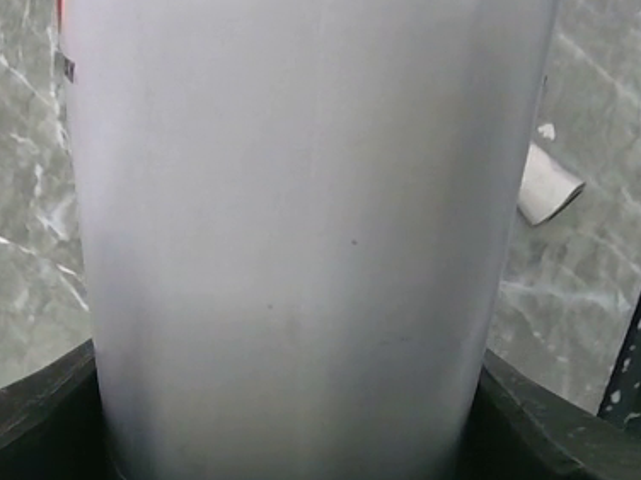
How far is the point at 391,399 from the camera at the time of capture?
8.3 centimetres

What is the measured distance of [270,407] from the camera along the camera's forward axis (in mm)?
81

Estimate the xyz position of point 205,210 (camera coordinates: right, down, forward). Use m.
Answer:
(-0.013, -0.003, 0.073)

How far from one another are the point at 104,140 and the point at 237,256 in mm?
21

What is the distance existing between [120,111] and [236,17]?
0.059ft

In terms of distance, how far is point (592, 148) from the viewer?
0.349 m

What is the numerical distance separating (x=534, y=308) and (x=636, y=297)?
2.02 inches

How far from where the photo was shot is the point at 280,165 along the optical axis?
0.070 meters

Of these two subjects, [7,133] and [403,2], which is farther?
[7,133]

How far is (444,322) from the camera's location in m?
0.083

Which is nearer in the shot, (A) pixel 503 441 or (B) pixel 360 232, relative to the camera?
(B) pixel 360 232

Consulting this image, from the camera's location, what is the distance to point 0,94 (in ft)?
1.222

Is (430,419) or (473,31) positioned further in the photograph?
(430,419)

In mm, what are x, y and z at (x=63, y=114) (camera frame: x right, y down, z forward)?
(-141, -69, 369)

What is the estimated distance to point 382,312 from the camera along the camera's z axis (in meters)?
0.078

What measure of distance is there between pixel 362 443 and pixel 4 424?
0.047 m

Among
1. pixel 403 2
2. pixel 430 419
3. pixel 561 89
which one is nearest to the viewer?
pixel 403 2

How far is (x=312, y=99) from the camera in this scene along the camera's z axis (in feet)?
0.220

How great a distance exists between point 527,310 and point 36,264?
9.90 inches

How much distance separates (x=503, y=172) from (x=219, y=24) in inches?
1.47

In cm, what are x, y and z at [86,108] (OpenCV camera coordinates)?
(-2.7, -1.5, 7.8)

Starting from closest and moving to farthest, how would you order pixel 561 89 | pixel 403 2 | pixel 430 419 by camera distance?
pixel 403 2
pixel 430 419
pixel 561 89

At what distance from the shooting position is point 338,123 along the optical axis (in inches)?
2.68
